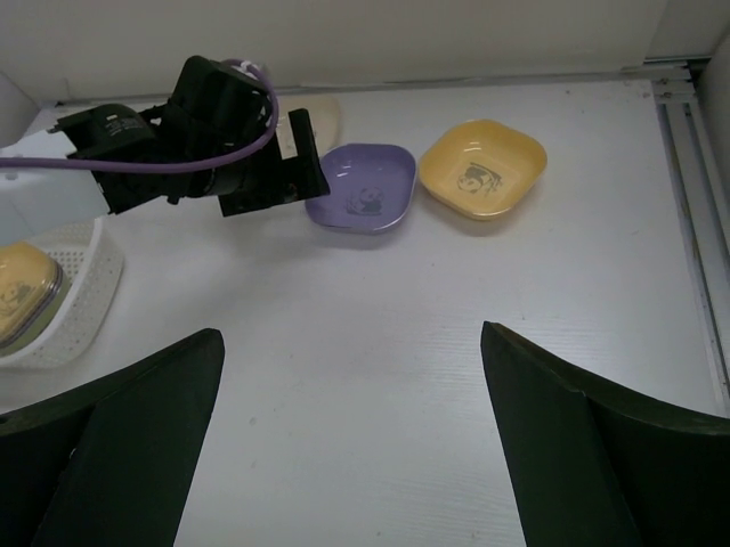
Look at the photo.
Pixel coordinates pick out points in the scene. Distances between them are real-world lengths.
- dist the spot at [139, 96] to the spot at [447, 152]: 24.7 inches
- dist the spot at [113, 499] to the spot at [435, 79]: 29.9 inches
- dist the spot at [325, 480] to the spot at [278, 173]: 13.0 inches
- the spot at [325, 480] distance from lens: 17.9 inches
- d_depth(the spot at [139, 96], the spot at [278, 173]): 14.2 inches
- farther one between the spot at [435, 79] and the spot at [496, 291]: The spot at [435, 79]
